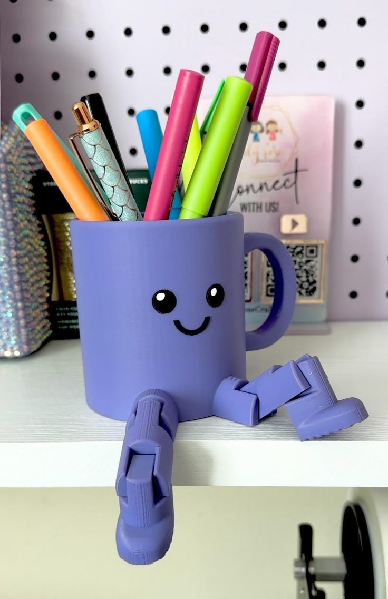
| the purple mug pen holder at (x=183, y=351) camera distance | 413 mm |
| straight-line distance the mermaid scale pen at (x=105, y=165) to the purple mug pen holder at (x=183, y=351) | 103 mm |
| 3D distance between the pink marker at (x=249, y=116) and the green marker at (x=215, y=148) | 37 mm |
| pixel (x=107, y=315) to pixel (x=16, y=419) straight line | 78 mm |
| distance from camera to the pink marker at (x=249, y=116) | 422 mm |
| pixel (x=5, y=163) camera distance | 494 mm |
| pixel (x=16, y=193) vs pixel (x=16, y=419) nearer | Pixel (x=16, y=419) |
